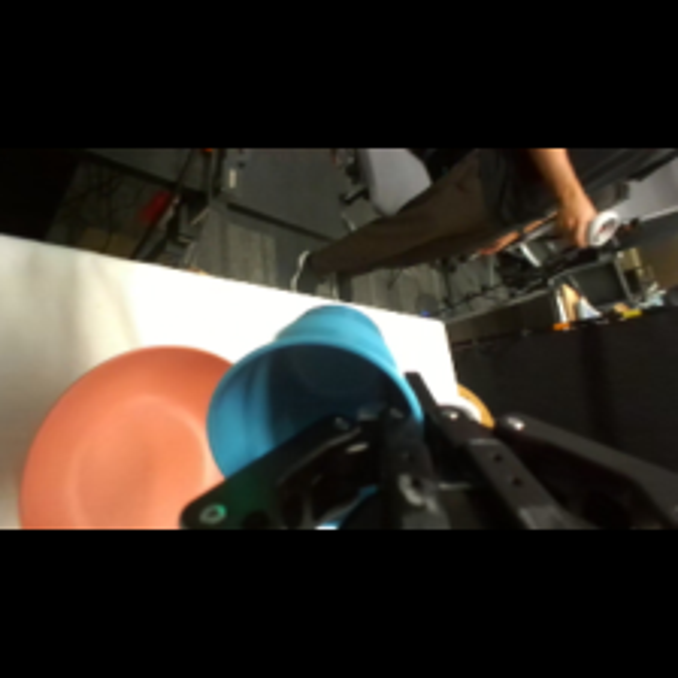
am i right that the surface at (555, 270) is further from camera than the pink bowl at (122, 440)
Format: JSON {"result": true}
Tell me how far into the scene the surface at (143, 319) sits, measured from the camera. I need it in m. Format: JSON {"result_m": 0.308}
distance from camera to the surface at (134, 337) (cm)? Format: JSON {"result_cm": 30.0}
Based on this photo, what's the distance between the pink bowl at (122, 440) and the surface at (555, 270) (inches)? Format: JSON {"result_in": 127.9}
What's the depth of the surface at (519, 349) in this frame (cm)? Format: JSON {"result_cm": 133.5}
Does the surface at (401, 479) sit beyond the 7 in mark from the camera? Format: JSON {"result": false}
